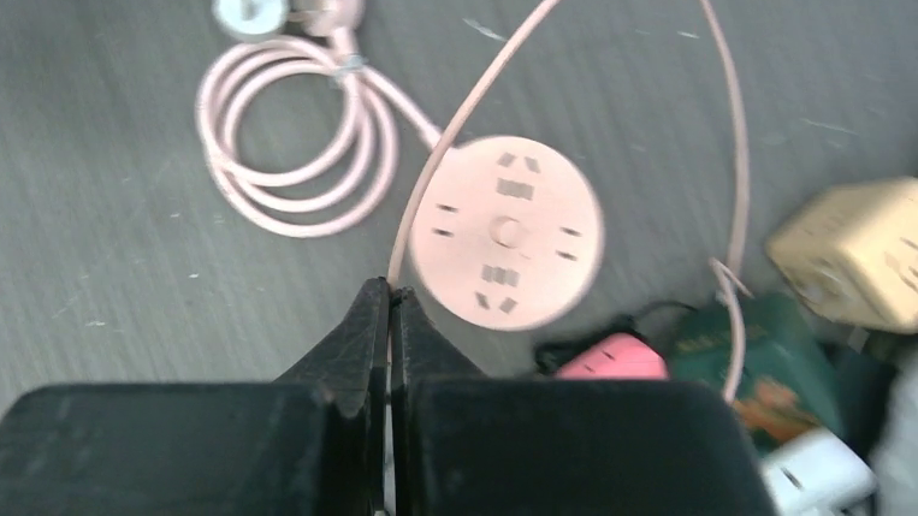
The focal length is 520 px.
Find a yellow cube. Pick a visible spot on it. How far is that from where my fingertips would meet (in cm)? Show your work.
Where the fingertips would meet: pixel (391, 297), depth ≈ 14.9 cm
Yellow cube: pixel (841, 250), depth ≈ 25.7 cm
Forward = object depth - fingertip depth = 25.7 - 14.9 = 10.8 cm
Right of the fingertips ≈ 22.3 cm
Down from the fingertips ≈ -1.0 cm
Distance = sqrt(forward^2 + right^2 + down^2) = sqrt(10.8^2 + 22.3^2 + (-1.0)^2) = 24.8 cm
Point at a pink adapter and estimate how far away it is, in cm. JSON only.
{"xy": [619, 359], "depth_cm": 26.7}
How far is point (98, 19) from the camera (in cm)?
28.5
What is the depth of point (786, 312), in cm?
25.1
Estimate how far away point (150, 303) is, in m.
0.282
